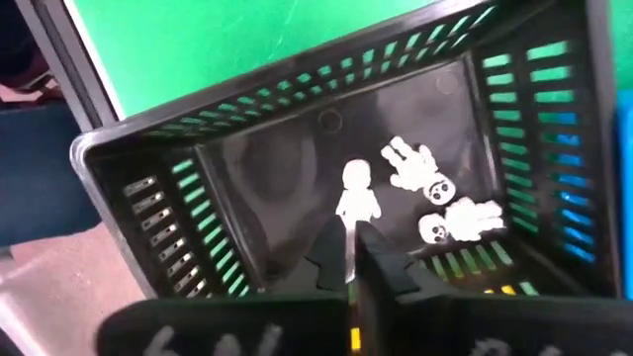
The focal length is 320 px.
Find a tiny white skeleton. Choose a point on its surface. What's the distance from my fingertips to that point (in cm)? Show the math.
Where the fingertips would meet: pixel (349, 234), depth ≈ 10.9 cm
Tiny white skeleton: pixel (418, 176), depth ≈ 13.5 cm
Forward = object depth − fingertip depth = 13.5 − 10.9 = 2.6 cm
Right of the fingertips ≈ 3.2 cm
Down from the fingertips ≈ -2.0 cm
Total distance = √(forward² + right² + down²) = √(2.6² + 3.2² + (-2.0)²) = 4.6 cm
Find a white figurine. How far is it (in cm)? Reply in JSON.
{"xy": [359, 207], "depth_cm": 14.2}
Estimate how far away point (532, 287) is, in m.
0.12
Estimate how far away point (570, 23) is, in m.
0.08
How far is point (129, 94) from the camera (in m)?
0.14
